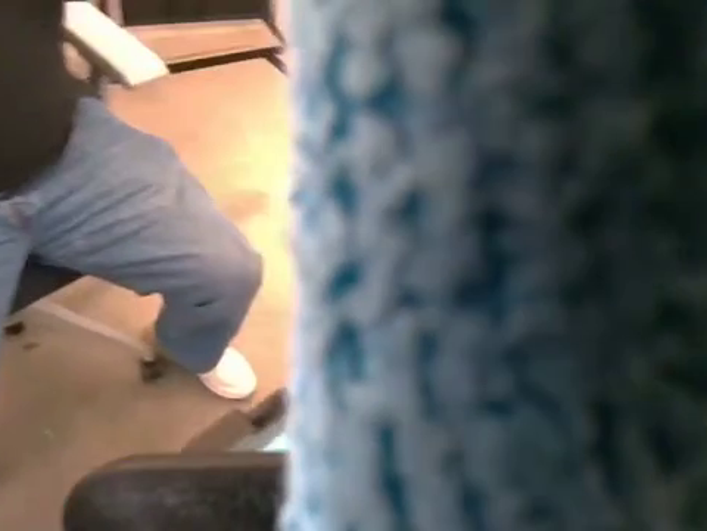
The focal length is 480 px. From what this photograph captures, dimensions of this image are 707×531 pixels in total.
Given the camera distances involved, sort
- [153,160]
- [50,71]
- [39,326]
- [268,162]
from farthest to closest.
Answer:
[268,162]
[39,326]
[153,160]
[50,71]

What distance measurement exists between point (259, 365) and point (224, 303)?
0.498 m

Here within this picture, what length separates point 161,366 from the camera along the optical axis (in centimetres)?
119.5

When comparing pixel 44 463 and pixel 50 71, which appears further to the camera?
pixel 44 463

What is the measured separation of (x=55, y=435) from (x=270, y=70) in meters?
1.766

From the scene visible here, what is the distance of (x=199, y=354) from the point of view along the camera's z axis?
963 millimetres

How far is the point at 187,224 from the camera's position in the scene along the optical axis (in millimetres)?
761

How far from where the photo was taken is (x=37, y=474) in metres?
1.019

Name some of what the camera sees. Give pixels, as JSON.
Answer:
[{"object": "turquoise towel", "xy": [541, 266]}]

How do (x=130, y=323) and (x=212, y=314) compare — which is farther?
(x=130, y=323)

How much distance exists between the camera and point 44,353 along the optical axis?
3.893 ft

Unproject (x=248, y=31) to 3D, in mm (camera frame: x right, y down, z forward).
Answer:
(-524, -1177, 2464)

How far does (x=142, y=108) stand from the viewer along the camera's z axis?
1844 mm

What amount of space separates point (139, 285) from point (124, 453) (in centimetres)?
52.4

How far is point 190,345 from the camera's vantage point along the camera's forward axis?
3.075ft

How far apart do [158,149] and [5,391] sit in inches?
28.67

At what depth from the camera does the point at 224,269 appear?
797 mm

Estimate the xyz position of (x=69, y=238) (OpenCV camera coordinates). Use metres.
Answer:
(-0.389, -0.038, 0.694)
